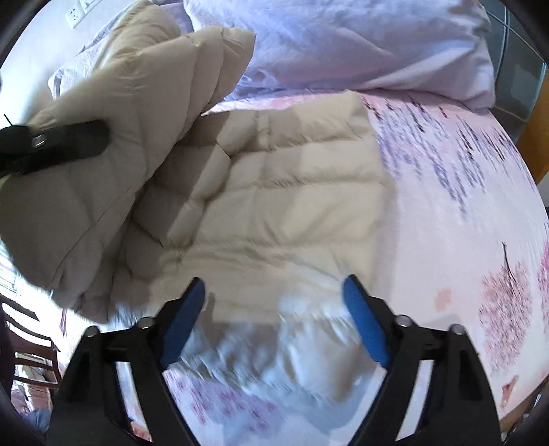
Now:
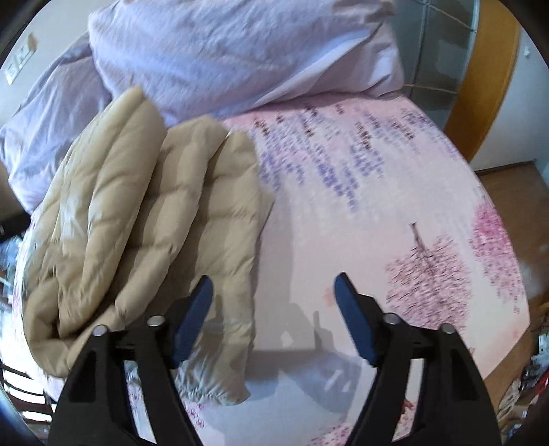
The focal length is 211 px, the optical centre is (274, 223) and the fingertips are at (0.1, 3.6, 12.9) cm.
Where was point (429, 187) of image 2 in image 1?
[516, 212]
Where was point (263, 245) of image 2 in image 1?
[386, 233]
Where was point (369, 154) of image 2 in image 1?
[473, 165]
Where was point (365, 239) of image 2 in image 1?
[471, 248]
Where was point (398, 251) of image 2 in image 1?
[492, 267]
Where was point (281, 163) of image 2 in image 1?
[399, 152]
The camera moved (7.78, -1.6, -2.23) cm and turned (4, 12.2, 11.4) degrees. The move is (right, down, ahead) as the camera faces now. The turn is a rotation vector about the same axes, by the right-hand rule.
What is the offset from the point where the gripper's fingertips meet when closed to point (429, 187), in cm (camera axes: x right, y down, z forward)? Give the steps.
In image 1: (516, 212)
Lens distortion: too large to triangulate
Estimated depth ~ 23.5 cm
Right of the camera ~ 21.8 cm
Down from the camera ~ -5.1 cm
From the fingertips = (right, down, depth) - fingertips = (21.8, -5.1, 23.5) - (0.1, 3.6, 12.9) = (21.7, -8.7, 10.6) cm
Between the fingers? no
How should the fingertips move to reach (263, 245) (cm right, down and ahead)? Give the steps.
In image 1: (386, 233)
Lens distortion: too large to triangulate
Estimated depth ~ 22.0 cm
Right of the camera = (x - centre x) * depth / focal length = (263 - 274) * 22.0 / 211 = -1.1 cm
Down from the camera = (y - centre y) * depth / focal length = (245 - 223) * 22.0 / 211 = 2.3 cm
From the fingertips = (right, down, depth) - fingertips = (-1.1, 2.3, 22.0) - (0.1, 3.6, 12.9) = (-1.2, -1.3, 9.1) cm
Between the fingers? no
